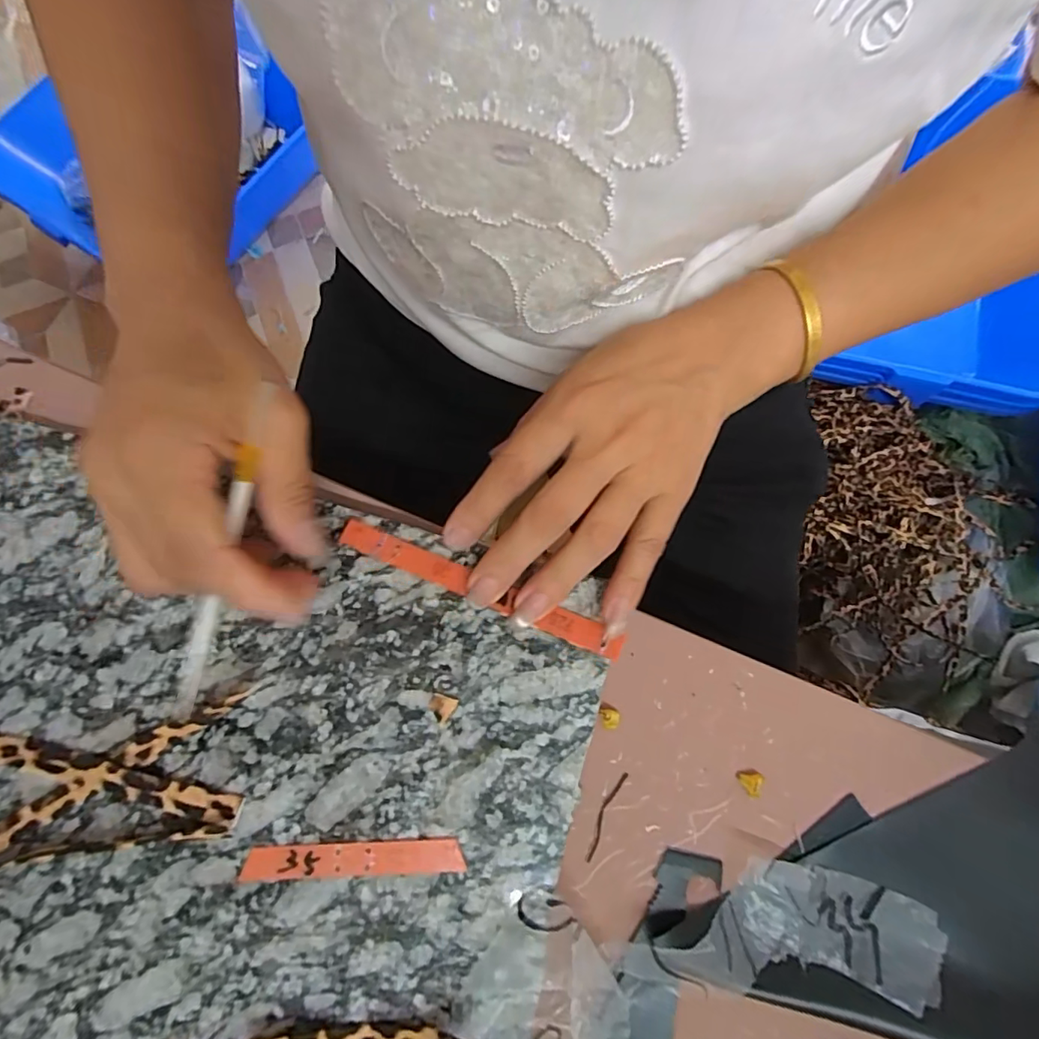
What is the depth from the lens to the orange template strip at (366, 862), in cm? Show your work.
Opposite edges: (241, 865), (463, 853)
Physical size parallel to the image plane ≈ 8.6 cm
Apparent size = √((463 − 241)² + (865 − 853)²) = 222 px
Focal length ≈ 530 px
Distance from the camera = focal length × physical size / apparent size = 530 × 8.6 / 222 = 20.5 cm
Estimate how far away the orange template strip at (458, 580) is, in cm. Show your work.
Opposite edges: (341, 530), (621, 648)
Physical size parallel to the image plane ≈ 13.2 cm
Apparent size = √((621 − 341)² + (648 − 530)²) = 304 px
Distance from the camera = focal length × physical size / apparent size = 530 × 13.2 / 304 = 23.0 cm
